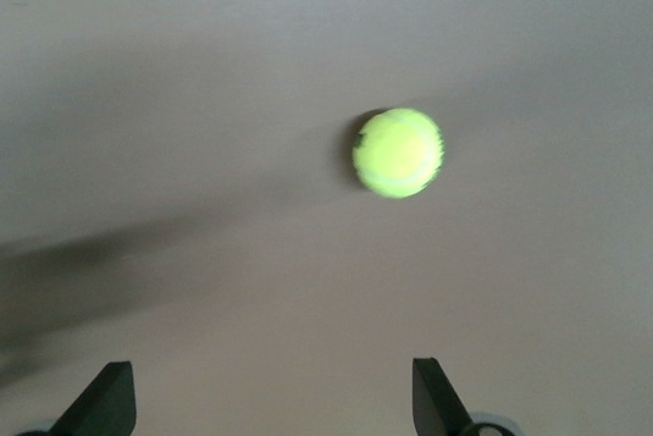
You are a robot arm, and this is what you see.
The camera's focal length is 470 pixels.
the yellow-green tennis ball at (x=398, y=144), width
Approximately 6.5 cm
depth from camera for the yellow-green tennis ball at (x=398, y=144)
Approximately 33.2 cm
